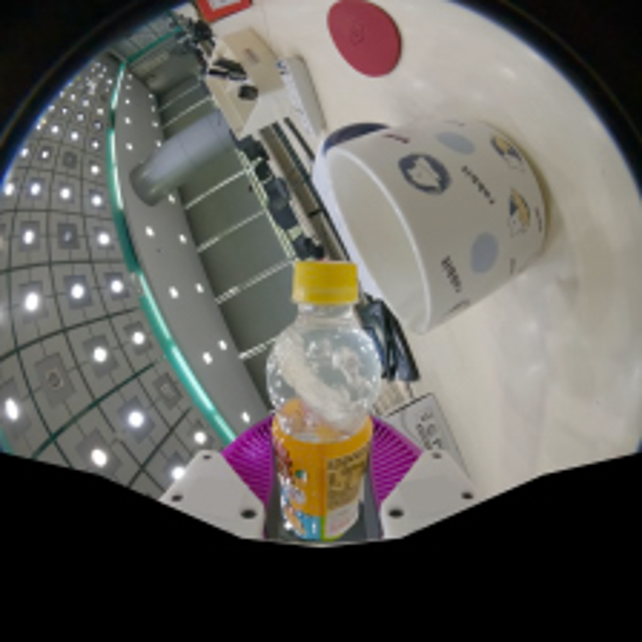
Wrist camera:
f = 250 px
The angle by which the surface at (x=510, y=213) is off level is 89 degrees.
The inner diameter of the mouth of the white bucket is 89 millimetres.
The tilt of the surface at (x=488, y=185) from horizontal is 89 degrees.
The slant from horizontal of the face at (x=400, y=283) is 78 degrees.
